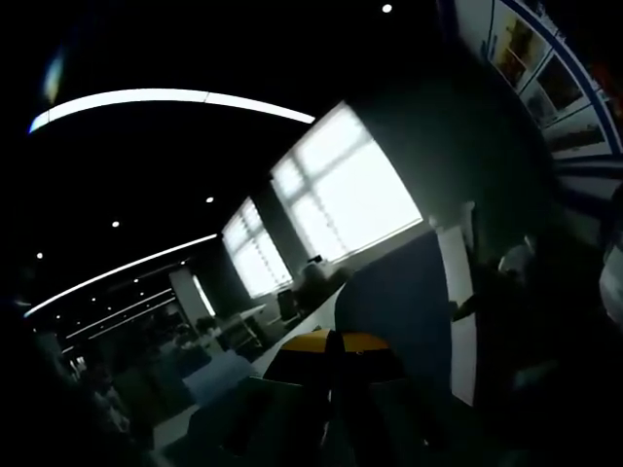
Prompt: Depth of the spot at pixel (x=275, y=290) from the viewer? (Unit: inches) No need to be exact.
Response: Around 157 in.

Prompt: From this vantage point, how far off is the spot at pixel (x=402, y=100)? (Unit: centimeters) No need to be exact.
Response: The spot at pixel (x=402, y=100) sits about 183 cm away.

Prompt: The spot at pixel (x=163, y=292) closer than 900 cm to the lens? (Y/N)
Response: Y

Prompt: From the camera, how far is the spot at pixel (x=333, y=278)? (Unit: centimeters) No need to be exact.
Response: The camera is 271 cm from the spot at pixel (x=333, y=278).

